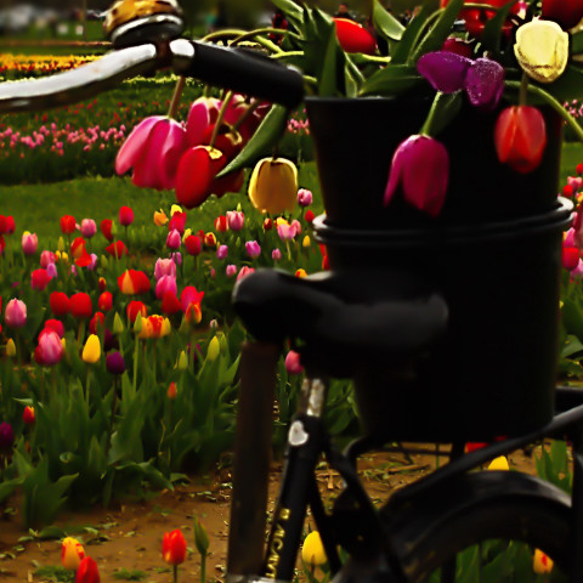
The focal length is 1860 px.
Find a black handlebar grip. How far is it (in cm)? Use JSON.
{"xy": [247, 73], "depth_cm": 173.3}
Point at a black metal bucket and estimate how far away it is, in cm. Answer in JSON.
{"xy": [470, 158], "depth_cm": 191.9}
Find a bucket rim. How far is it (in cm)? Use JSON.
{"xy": [450, 231], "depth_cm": 190.6}
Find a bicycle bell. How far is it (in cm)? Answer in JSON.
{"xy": [143, 18], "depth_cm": 169.0}
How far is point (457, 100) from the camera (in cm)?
187.9
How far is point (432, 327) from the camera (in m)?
1.814
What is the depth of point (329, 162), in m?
1.951
